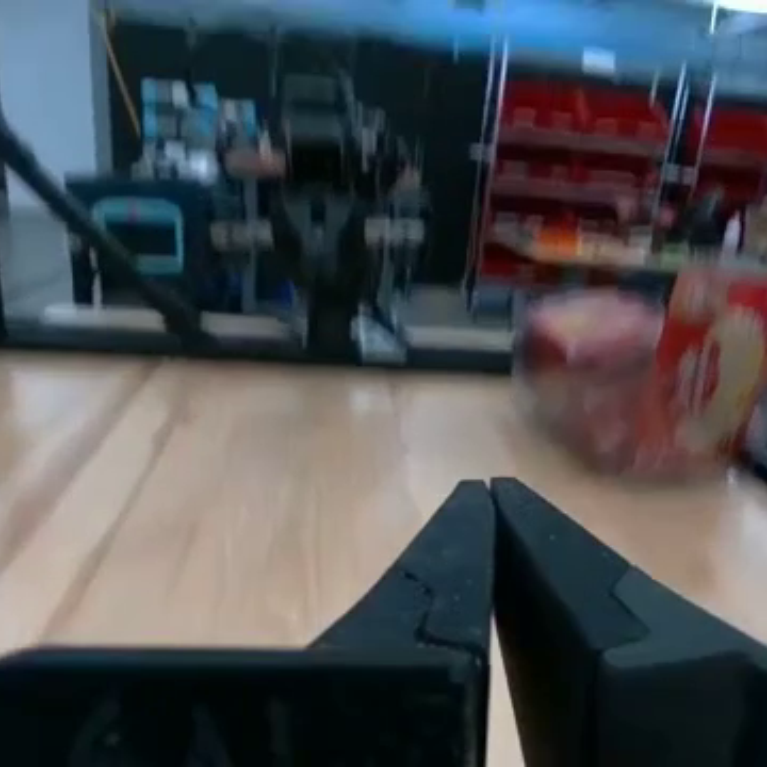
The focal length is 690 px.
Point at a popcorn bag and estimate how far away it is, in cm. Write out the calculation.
Location: (642, 380)
Edge pixels: (515, 357), (766, 381)
Span in pixels = sqrt((766 - 515)^2 + (381 - 357)^2) = 252 px
Actual span: about 20.1 cm
Depth = focal length * actual span / span in pixels = 690 * 20.1 / 252 = 55.0 cm
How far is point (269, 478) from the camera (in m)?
0.502
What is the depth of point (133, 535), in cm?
41.6
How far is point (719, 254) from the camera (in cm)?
347.0
